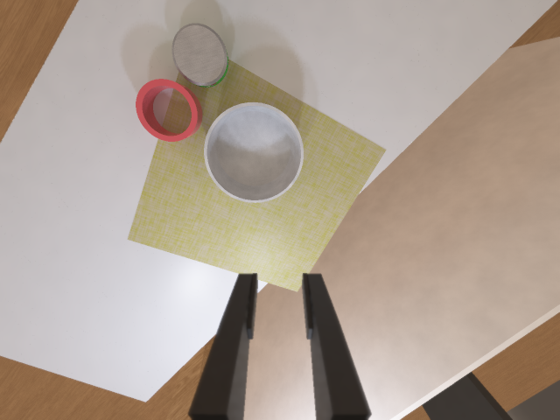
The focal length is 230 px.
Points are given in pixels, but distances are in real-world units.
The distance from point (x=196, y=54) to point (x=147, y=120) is 13.2 centimetres.
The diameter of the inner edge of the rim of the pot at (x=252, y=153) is 16.1 centimetres.
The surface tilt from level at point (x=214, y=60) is 0°.
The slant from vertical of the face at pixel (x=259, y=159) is 90°.
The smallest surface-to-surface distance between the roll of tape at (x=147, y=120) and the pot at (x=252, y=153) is 2.5 centimetres.
